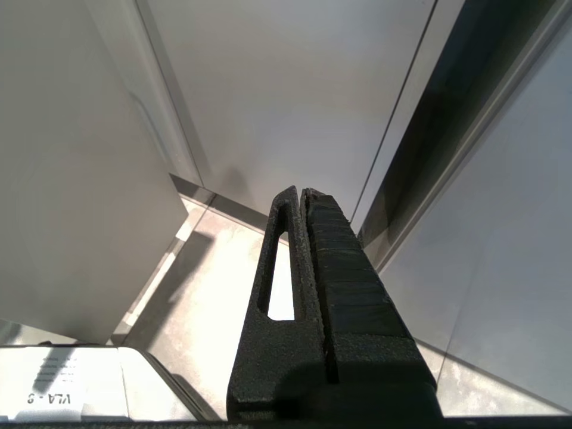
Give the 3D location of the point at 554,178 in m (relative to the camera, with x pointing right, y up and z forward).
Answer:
(0.201, 0.027, 0.293)

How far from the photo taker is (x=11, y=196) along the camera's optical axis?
33.0cm

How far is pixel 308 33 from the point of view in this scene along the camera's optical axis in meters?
0.317

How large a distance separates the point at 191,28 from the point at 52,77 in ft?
0.448

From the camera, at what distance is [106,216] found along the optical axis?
467mm

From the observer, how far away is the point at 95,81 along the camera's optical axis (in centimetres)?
37.1

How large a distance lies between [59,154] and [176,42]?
0.543ft

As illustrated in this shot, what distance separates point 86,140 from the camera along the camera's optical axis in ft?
1.277

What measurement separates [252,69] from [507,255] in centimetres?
31.3

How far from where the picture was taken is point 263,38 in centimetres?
34.4

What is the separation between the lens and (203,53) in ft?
1.300

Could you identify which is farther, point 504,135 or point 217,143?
point 217,143

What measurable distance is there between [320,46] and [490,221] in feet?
0.726

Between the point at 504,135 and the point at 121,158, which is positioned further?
the point at 121,158

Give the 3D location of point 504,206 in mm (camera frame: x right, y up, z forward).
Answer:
(189, 7, 337)

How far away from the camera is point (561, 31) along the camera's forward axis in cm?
22.7

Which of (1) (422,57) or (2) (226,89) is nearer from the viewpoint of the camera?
(1) (422,57)

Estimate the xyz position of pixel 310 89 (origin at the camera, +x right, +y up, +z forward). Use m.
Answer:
(0.023, 0.119, 0.365)

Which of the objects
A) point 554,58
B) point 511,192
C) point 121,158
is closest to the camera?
point 554,58

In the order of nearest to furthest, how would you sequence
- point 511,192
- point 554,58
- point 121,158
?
point 554,58
point 511,192
point 121,158

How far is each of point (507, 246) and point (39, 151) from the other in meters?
0.449

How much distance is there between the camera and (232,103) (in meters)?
0.439

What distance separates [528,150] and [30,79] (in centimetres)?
39.5
